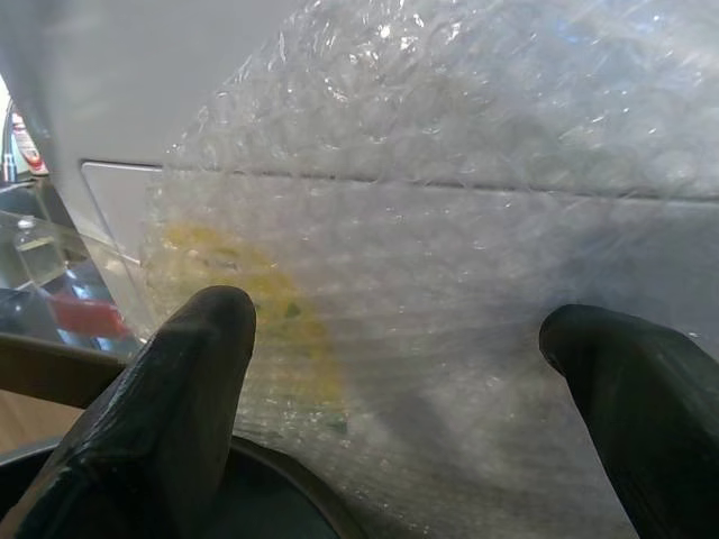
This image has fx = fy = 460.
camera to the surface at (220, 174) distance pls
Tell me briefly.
About 11.9 cm from the camera.
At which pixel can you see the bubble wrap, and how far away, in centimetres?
(449, 225), 9.9 cm
